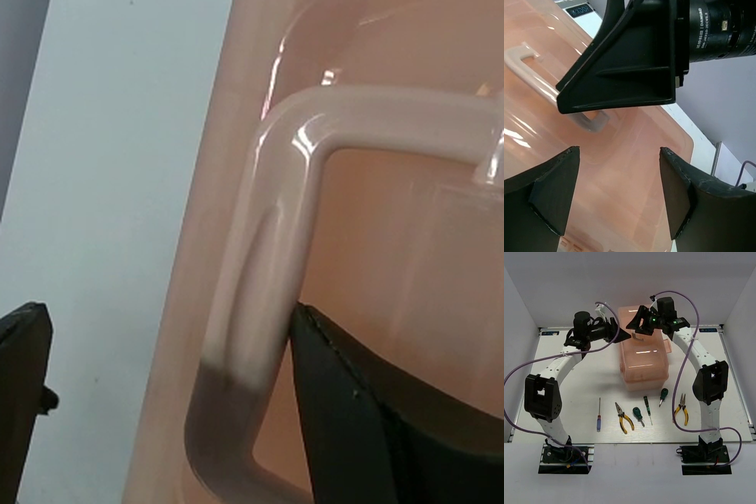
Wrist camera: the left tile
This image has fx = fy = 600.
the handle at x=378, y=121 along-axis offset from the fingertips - 0.027 metres
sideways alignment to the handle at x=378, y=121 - Right 0.047 metres
